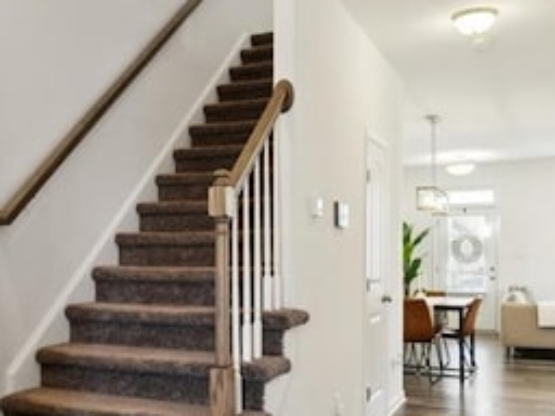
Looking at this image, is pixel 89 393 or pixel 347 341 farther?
pixel 347 341

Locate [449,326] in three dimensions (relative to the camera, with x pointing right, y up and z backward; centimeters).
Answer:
(198, -141, -772)

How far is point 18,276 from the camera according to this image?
3.02m

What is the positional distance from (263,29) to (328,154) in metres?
2.65

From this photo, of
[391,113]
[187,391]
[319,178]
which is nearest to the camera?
[187,391]

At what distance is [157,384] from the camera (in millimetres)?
2827

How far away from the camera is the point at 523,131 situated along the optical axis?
336 inches

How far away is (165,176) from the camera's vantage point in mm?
4190

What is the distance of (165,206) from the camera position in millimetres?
3901

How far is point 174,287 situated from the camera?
3.37m

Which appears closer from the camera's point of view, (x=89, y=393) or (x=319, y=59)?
(x=89, y=393)

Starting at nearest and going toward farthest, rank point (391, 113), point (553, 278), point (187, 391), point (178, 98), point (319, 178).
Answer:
point (187, 391) < point (319, 178) < point (178, 98) < point (391, 113) < point (553, 278)

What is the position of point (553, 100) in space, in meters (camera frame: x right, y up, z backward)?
(2.67, 1.02, -6.85)

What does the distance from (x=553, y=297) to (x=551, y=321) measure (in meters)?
2.84

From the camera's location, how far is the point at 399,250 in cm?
569

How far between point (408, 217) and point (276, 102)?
9205 millimetres

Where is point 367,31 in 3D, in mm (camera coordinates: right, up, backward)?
(584, 1181, -4639)

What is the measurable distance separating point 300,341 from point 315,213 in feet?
2.36

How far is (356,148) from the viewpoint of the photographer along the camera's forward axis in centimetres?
438

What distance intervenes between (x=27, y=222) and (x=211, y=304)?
102 centimetres

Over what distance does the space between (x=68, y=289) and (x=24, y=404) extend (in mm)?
773

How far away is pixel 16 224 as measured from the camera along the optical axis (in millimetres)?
3035
